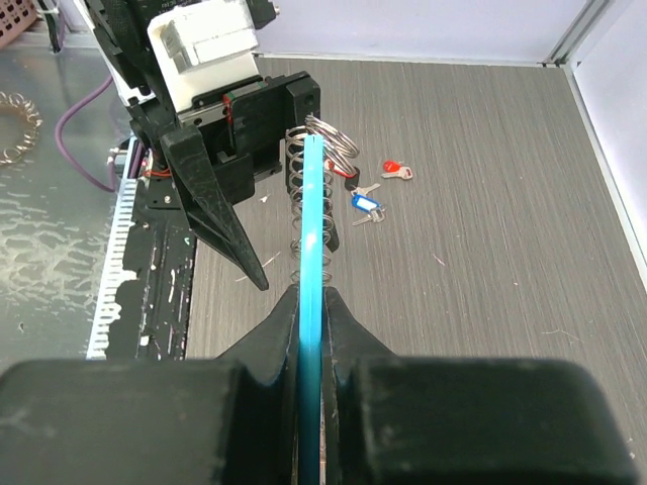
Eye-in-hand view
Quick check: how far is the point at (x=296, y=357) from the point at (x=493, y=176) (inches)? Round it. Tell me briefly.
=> I get 27 in.
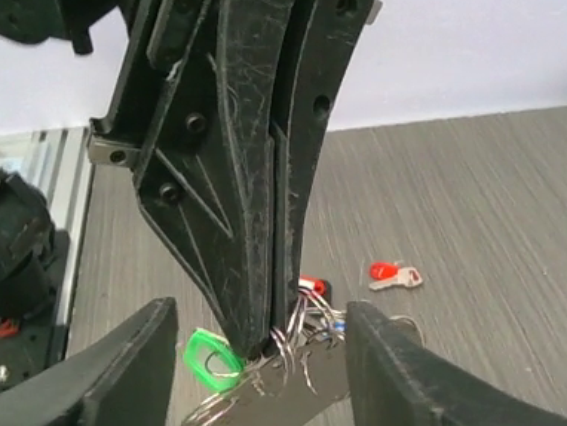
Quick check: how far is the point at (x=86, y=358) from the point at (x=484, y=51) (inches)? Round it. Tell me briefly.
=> I get 32 in.
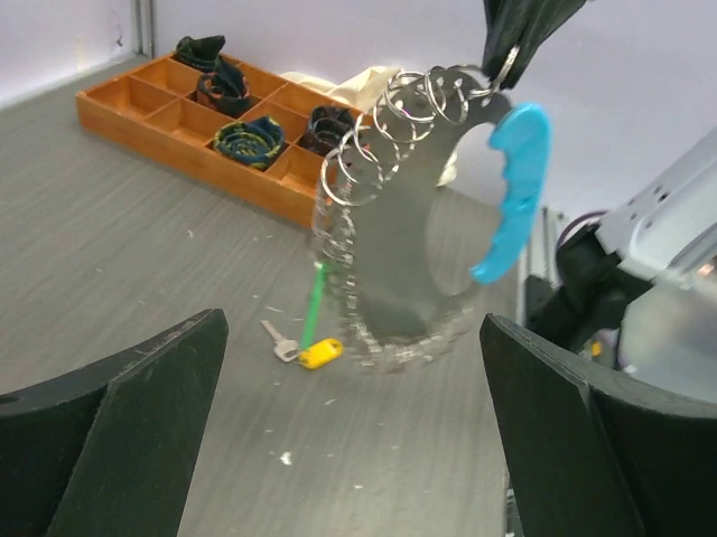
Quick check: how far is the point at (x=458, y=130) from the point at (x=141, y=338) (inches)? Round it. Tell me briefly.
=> I get 13 in.
